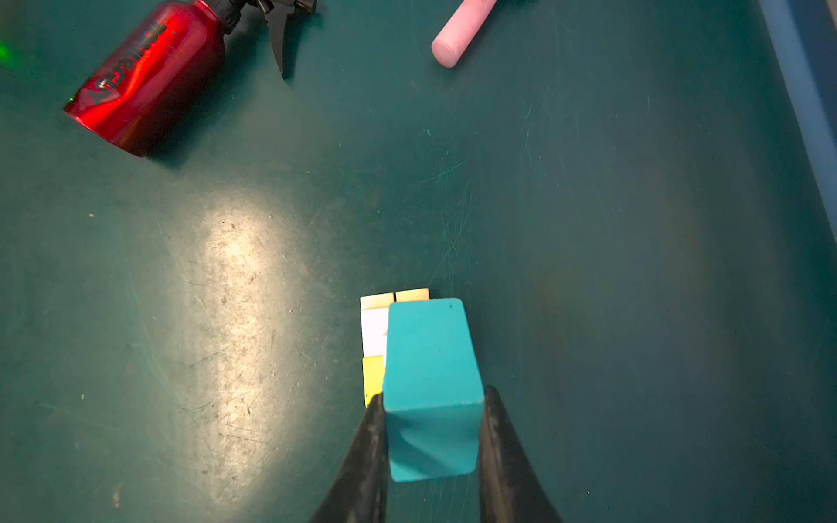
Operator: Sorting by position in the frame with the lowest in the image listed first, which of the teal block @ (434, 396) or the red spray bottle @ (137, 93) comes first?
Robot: the teal block
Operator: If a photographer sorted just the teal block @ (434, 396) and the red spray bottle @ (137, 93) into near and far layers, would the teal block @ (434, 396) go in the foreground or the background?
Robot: the foreground
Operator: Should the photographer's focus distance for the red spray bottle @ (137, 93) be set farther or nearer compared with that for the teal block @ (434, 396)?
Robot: farther
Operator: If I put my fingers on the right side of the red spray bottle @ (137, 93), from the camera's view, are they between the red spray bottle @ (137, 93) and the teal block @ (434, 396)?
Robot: yes
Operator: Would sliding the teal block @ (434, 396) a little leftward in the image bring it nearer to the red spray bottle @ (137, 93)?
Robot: yes
